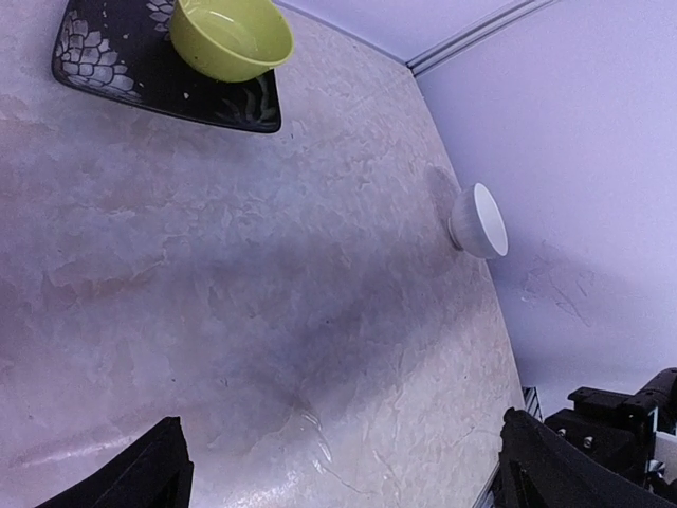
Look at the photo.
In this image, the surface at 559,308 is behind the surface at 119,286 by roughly eighteen inches.
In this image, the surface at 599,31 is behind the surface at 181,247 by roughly ten inches.
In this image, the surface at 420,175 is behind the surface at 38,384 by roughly sixteen inches.
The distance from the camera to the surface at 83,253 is seven inches.
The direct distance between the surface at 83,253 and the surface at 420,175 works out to eighteen inches.
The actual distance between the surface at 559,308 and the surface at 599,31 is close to twenty-two inches.
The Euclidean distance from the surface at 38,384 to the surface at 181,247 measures five inches.
